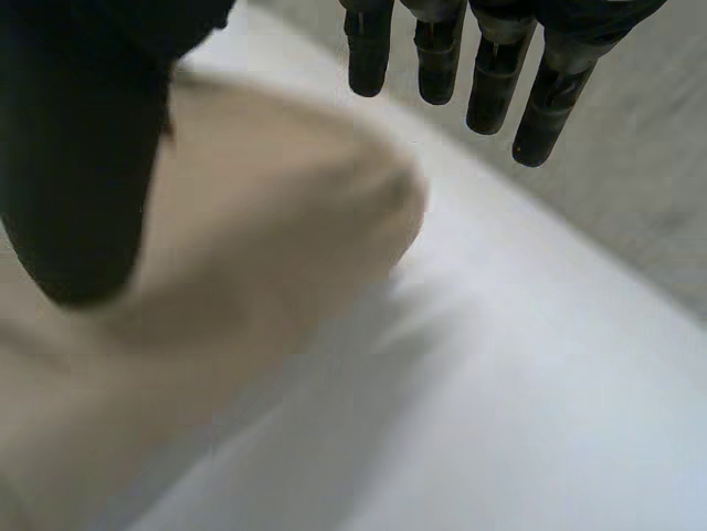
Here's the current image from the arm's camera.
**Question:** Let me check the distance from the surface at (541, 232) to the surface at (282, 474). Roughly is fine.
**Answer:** 0.41 meters.

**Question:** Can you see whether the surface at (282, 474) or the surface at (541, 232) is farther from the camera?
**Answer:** The surface at (541, 232).

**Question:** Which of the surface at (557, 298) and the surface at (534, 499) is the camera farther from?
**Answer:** The surface at (557, 298).

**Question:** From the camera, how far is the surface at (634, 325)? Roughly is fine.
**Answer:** 0.39 meters.

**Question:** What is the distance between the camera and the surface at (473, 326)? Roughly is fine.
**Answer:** 0.28 meters.

